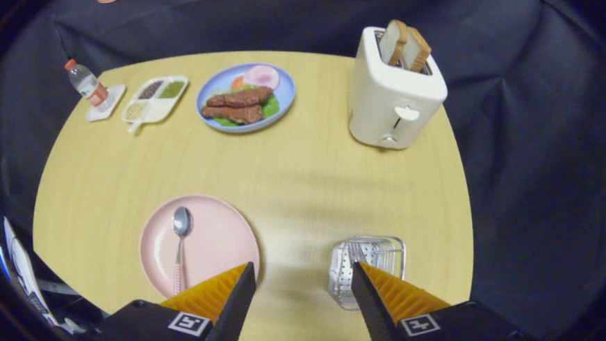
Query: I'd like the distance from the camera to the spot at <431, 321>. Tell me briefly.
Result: The spot at <431, 321> sits 5.6 centimeters from the camera.
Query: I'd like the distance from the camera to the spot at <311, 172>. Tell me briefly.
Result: The spot at <311, 172> sits 37.1 centimeters from the camera.
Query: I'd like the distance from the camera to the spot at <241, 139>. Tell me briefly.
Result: The spot at <241, 139> sits 39.8 centimeters from the camera.
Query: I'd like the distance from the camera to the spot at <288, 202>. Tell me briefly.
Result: The spot at <288, 202> sits 34.4 centimeters from the camera.
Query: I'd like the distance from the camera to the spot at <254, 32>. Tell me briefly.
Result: The spot at <254, 32> sits 52.8 centimeters from the camera.
